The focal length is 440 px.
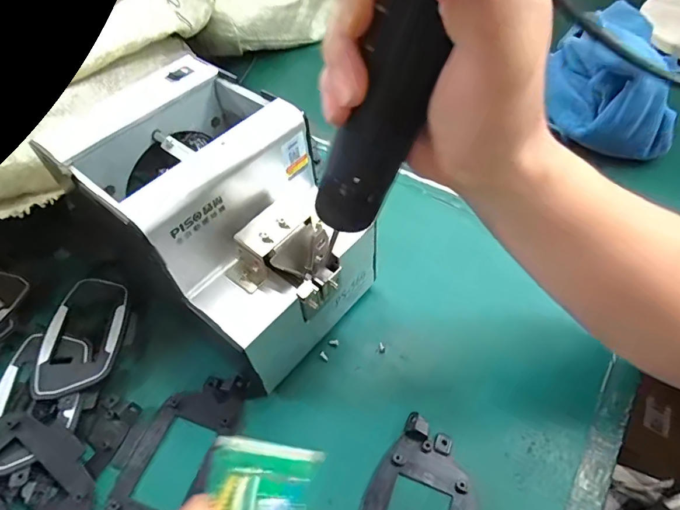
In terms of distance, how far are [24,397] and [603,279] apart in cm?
37.3

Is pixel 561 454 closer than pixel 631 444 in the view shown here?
Yes

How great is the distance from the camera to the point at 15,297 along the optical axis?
1.184ft

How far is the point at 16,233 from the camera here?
0.395m

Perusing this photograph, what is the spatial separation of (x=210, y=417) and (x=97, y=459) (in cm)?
7.5

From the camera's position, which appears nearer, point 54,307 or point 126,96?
point 126,96

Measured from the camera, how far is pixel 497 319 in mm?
329

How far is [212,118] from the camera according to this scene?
13.00 inches

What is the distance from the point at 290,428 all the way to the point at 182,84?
0.813 feet

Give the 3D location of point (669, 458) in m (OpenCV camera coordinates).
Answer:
(0.476, 0.294, 0.632)

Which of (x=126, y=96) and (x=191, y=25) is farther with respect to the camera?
(x=191, y=25)

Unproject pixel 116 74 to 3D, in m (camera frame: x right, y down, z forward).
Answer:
(-0.199, -0.160, 0.390)

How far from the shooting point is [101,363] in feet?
1.061

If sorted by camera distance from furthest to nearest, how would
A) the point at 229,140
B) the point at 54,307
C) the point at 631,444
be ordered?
the point at 631,444 → the point at 54,307 → the point at 229,140

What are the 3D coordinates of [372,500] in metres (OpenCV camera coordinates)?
(0.020, 0.152, 0.270)

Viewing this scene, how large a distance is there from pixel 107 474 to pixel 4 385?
104 mm

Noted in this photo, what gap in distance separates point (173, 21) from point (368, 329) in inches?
13.58

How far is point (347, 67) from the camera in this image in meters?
0.158

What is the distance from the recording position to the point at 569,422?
290 mm

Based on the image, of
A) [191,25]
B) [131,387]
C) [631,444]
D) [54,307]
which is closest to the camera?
[131,387]

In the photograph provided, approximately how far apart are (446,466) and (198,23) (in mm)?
465

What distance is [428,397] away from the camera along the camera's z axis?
1.016 ft

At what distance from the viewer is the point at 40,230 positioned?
0.385 metres
